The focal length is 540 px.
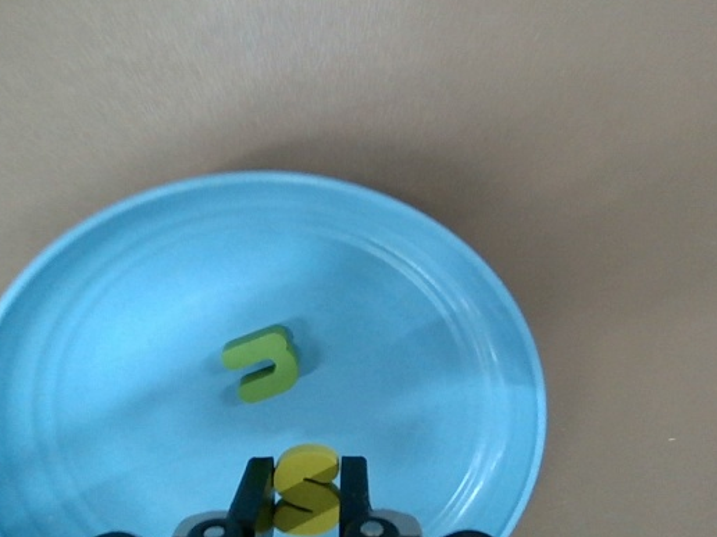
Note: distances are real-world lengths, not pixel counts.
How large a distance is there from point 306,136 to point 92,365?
0.357ft

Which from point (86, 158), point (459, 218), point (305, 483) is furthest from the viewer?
point (459, 218)

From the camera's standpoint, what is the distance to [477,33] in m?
0.178

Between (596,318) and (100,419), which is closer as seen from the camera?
(100,419)

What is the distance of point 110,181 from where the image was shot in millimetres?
174

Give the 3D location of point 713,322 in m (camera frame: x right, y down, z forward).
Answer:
(0.144, 0.022, 0.221)

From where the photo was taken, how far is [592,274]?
0.682 feet

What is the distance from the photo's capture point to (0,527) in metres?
0.177

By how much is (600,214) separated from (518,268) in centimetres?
3.6

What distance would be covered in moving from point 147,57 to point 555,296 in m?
0.165

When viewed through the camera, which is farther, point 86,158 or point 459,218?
point 459,218

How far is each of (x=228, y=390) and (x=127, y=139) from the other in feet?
0.307

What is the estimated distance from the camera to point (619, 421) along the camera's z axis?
9.02 inches

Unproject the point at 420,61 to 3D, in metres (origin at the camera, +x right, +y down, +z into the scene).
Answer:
(0.020, -0.067, 0.178)

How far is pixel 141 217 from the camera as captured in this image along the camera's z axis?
0.162 metres

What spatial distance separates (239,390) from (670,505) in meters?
0.205

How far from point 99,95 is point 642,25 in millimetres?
179

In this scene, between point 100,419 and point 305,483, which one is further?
point 100,419

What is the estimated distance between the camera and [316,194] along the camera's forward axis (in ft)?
0.546

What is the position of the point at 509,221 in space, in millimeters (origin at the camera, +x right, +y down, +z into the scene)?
(54, -17, 197)

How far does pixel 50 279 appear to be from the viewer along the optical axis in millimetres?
163

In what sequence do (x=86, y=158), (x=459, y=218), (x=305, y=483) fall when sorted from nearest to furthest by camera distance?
(x=305, y=483)
(x=86, y=158)
(x=459, y=218)

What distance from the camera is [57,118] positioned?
16.7 centimetres
